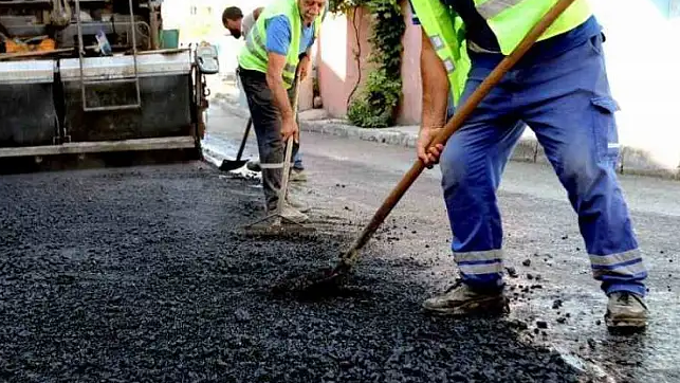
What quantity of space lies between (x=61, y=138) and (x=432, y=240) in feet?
12.8

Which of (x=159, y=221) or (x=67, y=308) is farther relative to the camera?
(x=159, y=221)

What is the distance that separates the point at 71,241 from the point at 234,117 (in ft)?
41.8

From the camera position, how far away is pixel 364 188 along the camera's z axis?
6848mm

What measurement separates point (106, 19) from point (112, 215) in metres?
3.52

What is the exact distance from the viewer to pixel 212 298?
3.33 metres

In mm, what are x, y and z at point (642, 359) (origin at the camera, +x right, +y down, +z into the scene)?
(822, 456, 2652)

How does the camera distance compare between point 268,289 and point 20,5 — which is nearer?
point 268,289

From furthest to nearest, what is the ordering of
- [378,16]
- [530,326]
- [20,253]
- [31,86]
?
[378,16]
[31,86]
[20,253]
[530,326]

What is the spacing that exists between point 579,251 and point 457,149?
1.35 metres

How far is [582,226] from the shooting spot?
297 centimetres

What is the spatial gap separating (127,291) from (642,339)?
5.88 ft

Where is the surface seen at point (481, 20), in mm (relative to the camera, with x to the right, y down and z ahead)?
(459, -557, 3071)

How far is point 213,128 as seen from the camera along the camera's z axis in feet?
46.1

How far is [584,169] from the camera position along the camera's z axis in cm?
286

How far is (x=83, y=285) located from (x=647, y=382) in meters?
2.11

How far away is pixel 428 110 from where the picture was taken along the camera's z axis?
3307mm

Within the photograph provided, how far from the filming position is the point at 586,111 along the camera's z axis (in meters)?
2.91

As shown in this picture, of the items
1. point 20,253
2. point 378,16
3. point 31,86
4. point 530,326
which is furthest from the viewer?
point 378,16

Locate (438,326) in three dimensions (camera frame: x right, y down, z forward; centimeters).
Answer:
(31, 42, 298)

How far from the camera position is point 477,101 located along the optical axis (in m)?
2.98

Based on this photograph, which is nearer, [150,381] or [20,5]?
[150,381]

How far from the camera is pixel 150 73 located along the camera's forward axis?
740cm
